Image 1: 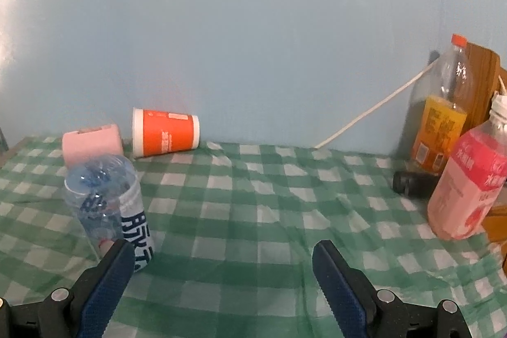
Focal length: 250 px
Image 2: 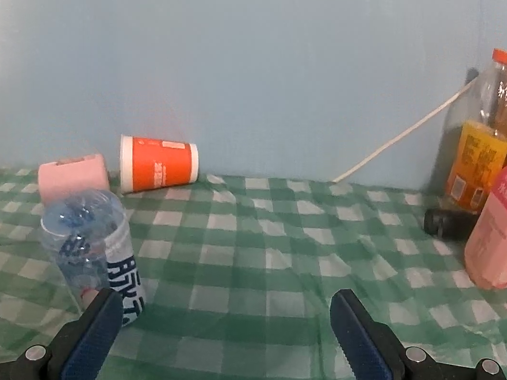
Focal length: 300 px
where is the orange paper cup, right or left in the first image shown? Left
